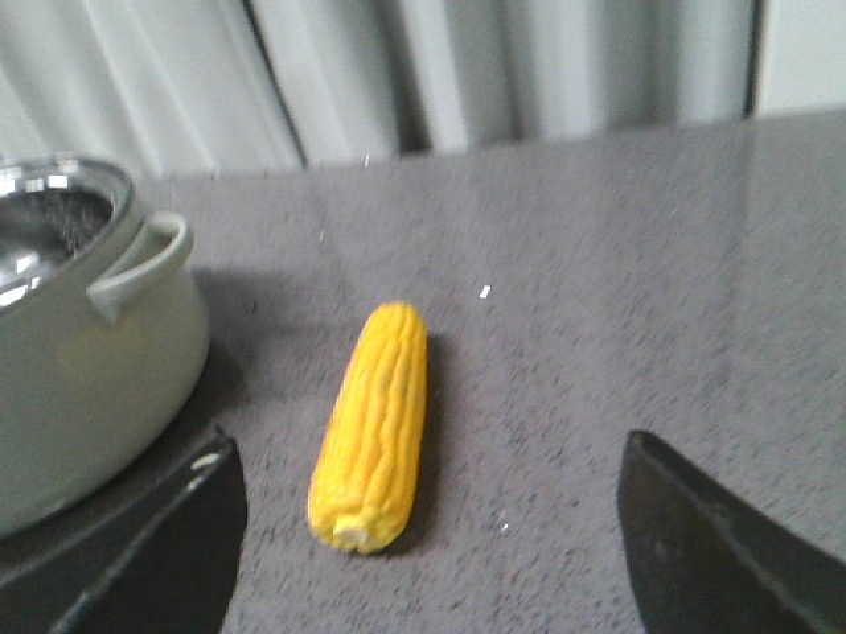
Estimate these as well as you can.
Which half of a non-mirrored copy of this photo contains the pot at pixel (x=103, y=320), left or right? Left
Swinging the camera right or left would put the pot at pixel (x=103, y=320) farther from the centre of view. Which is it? Right
